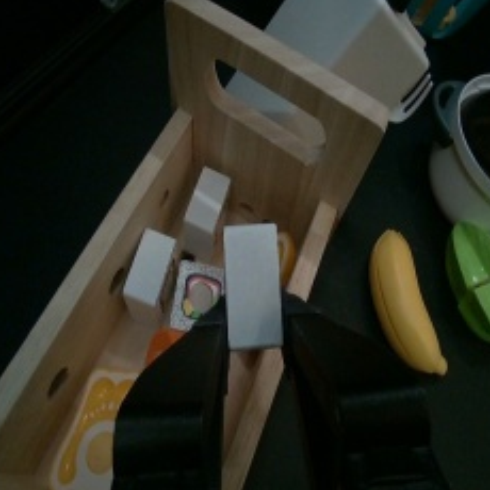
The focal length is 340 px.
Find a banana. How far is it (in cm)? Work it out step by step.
Position in the image: (403, 301)
Opposite edges: (379, 314), (423, 300)
Size in the image = sqrt((423 - 379)^2 + (314 - 300)^2) = 46 px
Actual size ≈ 3.2 cm
Depth = focal length * actual size / size in the image = 340 * 3.2 / 46 = 23.7 cm
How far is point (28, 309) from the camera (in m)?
0.236
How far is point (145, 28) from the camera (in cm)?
34.1
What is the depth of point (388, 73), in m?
0.210
